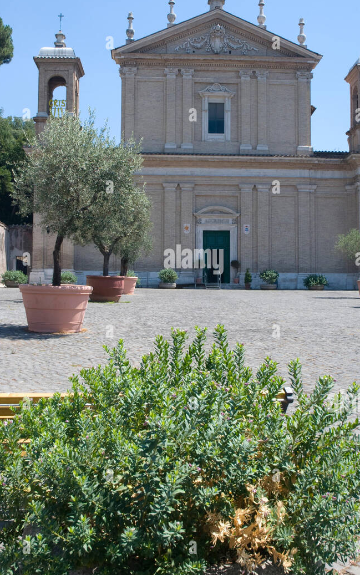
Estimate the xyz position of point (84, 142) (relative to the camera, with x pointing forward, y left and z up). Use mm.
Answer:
(11498, 2049, 3108)

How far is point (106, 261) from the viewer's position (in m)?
19.0

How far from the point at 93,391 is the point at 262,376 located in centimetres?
77

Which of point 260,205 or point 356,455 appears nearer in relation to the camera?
point 356,455

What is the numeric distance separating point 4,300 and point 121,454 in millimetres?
17171

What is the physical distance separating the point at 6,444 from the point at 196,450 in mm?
888

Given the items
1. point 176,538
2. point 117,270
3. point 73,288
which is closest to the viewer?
point 176,538

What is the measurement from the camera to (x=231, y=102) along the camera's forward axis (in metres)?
30.6

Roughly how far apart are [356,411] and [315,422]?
3.28 meters

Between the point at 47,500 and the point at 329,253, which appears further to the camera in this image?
the point at 329,253

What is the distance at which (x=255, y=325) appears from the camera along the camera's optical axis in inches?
460

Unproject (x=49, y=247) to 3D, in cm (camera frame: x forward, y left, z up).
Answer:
(2946, 712, 222)

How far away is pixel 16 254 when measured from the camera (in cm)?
3531

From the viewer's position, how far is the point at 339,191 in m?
30.8

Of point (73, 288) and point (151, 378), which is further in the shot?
point (73, 288)

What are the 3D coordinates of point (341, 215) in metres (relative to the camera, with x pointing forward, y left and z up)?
(30.80, -9.36, 4.15)

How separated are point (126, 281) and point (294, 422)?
1877cm

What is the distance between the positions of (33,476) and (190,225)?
28.3 metres

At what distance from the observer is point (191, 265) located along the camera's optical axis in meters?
29.4

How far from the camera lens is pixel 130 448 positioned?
180 cm

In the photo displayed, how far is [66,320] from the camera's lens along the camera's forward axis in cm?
1033

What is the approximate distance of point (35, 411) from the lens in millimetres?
2372

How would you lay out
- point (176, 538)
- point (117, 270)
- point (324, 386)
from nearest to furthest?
point (176, 538)
point (324, 386)
point (117, 270)
